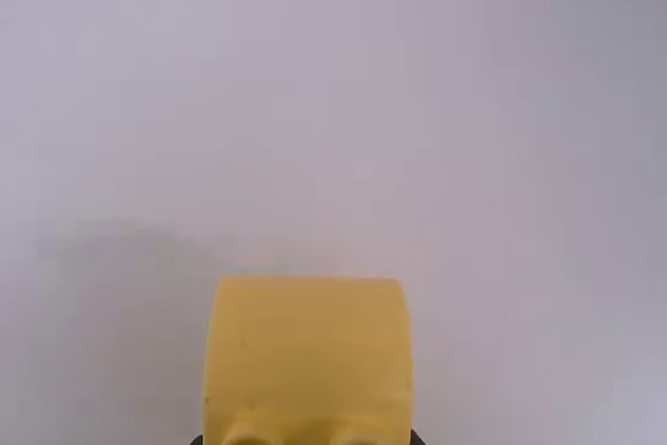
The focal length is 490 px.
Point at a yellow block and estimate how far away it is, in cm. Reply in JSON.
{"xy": [310, 395], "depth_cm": 6.7}
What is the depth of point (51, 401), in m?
0.135
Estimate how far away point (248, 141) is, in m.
0.141
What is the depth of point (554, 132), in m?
0.147
